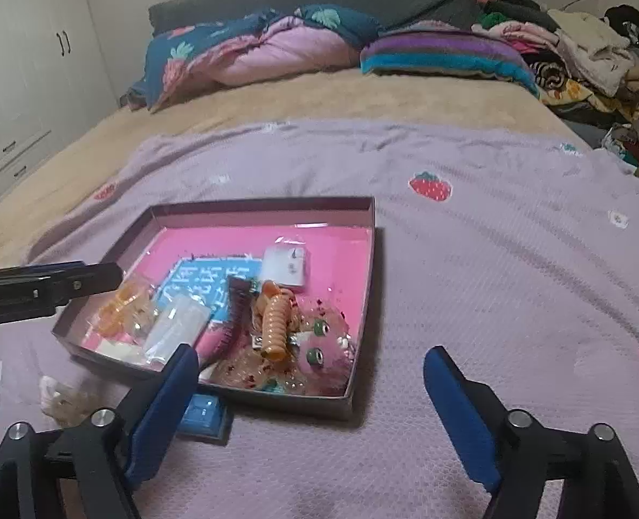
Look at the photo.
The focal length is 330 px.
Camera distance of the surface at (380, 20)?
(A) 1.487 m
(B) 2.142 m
(A)
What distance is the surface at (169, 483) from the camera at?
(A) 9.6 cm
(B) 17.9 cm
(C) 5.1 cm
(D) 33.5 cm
(B)
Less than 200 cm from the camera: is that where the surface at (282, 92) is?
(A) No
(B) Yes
(B)
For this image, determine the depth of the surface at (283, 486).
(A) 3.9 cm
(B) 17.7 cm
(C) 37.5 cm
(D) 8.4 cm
(B)
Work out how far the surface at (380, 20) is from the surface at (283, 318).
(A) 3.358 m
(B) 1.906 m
(B)
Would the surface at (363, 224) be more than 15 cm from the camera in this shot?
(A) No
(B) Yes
(B)
